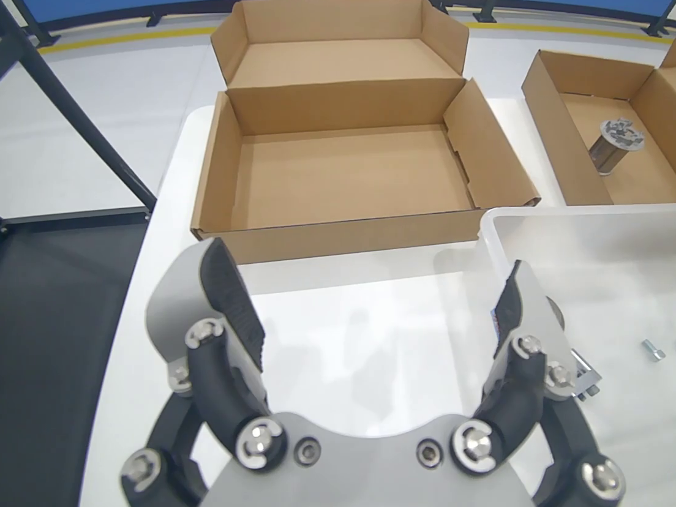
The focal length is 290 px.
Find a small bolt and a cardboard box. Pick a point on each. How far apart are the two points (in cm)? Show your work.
Small bolt: at (649, 347), depth: about 27.4 cm
Cardboard box: at (349, 133), depth: about 41.2 cm
Difference across the image: about 40.1 cm
Depth difference = 41.2 - 27.4 = 13.8 cm
Straight-line distance = sqrt(difference across the image^2 + depth difference^2) = sqrt(40.1^2 + 13.8^2) = 42.4 cm
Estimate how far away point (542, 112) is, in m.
0.41
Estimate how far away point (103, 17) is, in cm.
142.3
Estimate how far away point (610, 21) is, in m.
1.81
